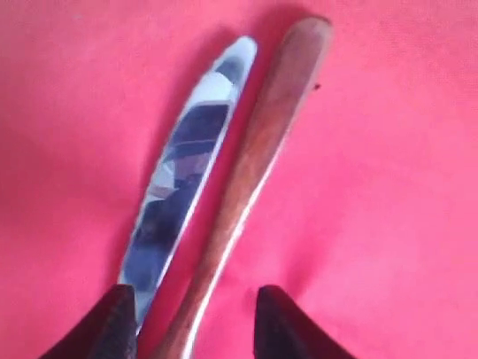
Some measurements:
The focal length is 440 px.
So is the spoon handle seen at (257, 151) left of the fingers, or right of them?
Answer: Right.
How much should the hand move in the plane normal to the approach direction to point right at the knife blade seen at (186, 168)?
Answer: Left: 0.003 m, then up: 0.032 m.
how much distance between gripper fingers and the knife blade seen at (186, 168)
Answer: 0.047 m.
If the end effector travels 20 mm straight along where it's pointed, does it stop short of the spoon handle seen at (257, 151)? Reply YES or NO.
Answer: YES.
